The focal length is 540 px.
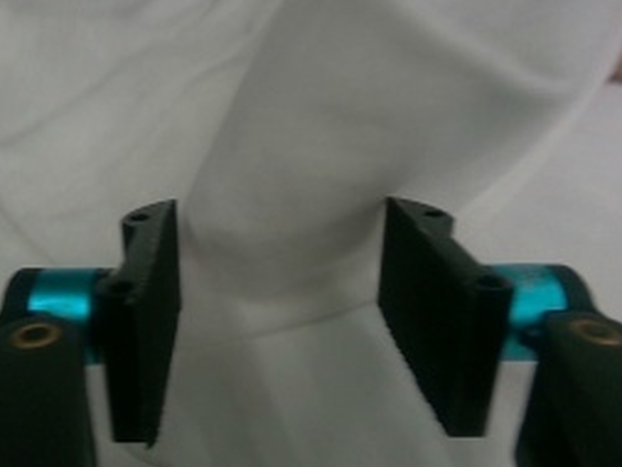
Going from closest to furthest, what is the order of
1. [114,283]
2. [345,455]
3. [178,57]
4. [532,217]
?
[114,283], [345,455], [532,217], [178,57]

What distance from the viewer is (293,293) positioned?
0.391 ft

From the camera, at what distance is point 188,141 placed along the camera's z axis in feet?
0.459

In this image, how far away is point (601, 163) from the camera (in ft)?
0.471

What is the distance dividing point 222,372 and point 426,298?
0.046 meters

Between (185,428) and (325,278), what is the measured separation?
0.134ft

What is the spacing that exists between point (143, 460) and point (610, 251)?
0.362 feet

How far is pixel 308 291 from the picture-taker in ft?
0.392

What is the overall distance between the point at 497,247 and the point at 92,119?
0.108 meters

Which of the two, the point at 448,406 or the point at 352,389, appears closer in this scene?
the point at 448,406

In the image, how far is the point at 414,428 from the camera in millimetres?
106

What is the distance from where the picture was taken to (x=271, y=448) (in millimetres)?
101

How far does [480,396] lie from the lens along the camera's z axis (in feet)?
0.253

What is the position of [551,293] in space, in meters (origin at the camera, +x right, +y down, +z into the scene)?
(0.033, 0.009, 0.080)

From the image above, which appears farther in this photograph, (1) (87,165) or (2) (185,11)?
(2) (185,11)

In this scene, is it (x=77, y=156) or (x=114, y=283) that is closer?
(x=114, y=283)

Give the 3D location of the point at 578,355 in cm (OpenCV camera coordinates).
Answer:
(3.1, 1.4, 6.8)

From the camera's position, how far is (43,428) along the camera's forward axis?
0.050m

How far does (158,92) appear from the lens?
14.9 centimetres

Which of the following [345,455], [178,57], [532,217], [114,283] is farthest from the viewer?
[178,57]

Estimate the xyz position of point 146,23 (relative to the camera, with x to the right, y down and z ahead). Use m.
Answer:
(-0.052, -0.067, 0.165)

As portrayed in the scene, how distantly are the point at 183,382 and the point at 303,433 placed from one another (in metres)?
0.026

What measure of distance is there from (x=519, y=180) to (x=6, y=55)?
150mm
